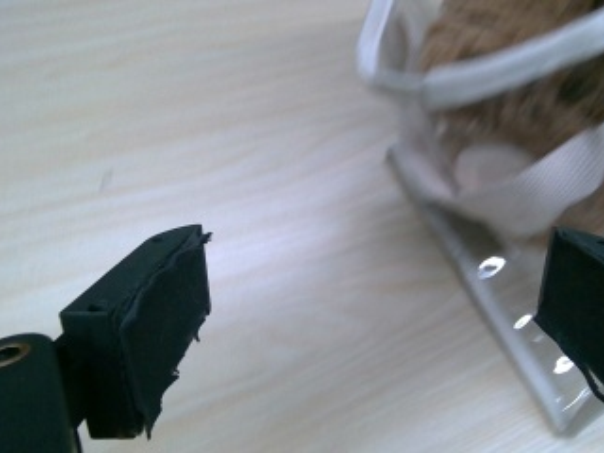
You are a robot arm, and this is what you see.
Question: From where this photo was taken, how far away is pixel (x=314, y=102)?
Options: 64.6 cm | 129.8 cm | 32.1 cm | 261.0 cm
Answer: 32.1 cm

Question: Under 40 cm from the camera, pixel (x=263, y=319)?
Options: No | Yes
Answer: Yes

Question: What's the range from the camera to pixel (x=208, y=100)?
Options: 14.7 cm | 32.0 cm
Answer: 32.0 cm

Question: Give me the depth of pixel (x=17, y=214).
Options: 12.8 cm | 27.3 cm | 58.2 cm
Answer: 27.3 cm

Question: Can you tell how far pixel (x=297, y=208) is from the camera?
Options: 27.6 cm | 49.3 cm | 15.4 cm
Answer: 27.6 cm

